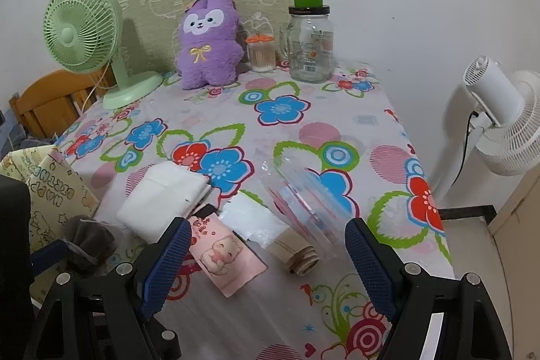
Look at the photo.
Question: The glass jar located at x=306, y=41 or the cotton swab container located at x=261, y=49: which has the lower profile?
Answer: cotton swab container

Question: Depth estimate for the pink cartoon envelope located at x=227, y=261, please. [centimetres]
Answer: 16.8

